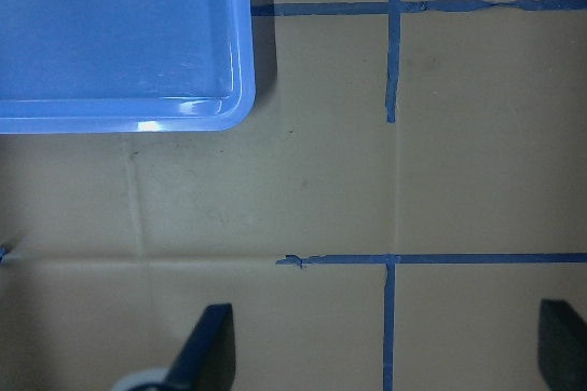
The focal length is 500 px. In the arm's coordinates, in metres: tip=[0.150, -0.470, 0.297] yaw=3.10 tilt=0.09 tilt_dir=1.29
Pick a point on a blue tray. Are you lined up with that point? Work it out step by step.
Blue tray: at (124, 2)
Going straight down, the gripper lands at: (366, 130)
Offset right in the picture ≈ -0.207 m
Offset up in the picture ≈ 0.118 m
Picture right, in the arm's axes = (cos(yaw), sin(yaw)) = (cos(3.10), sin(3.10)) = (-0.999, 0.042)
Picture up, in the arm's axes = (-sin(yaw), cos(yaw)) = (-0.042, -0.999)
Move = offset right × picture right + offset up × picture up = -0.207 × (-0.999, 0.042) + 0.118 × (-0.042, -0.999) = (0.202, -0.127) m
New position = tip + move = (0.150, -0.470) + (0.202, -0.127) = (0.352, -0.597) m
Distance to move = √(0.202² + (-0.127)²) = 0.239 m
Lined up (within 0.02 m)? 0.239 ≥ 0.02, so no
